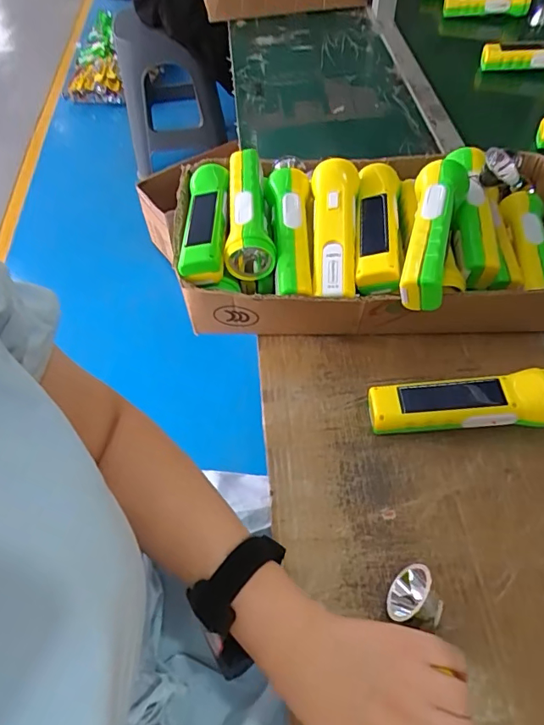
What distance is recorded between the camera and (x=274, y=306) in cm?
46.1

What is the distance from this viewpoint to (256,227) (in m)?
0.483

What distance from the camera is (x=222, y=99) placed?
1579mm

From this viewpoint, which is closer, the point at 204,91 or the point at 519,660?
the point at 519,660

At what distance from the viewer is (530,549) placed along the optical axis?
38.5 centimetres

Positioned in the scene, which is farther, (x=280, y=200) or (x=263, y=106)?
(x=263, y=106)

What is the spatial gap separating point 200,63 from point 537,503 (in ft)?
5.197

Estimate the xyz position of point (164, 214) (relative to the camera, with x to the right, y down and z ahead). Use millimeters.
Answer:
(-305, -421, 1349)

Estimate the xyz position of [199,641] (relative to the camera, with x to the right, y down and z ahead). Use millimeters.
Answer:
(-66, 255, 432)

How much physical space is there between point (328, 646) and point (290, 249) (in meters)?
0.341

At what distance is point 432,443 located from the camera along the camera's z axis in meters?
0.443

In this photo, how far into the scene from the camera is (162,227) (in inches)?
55.59

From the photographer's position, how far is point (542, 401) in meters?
0.415

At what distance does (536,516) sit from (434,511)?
8.4 centimetres

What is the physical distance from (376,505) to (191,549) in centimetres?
17.0

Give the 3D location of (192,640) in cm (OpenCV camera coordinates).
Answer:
(-7.2, 25.4, 43.2)

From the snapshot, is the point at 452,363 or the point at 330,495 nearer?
the point at 330,495

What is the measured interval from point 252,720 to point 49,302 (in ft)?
1.154

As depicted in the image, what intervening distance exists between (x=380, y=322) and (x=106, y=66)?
2.114 meters

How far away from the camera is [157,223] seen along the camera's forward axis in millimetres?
1429

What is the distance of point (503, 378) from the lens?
0.434 meters

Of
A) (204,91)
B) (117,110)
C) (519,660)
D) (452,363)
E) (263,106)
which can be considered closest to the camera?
(519,660)

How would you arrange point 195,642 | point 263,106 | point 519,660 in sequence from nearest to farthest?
point 519,660, point 195,642, point 263,106
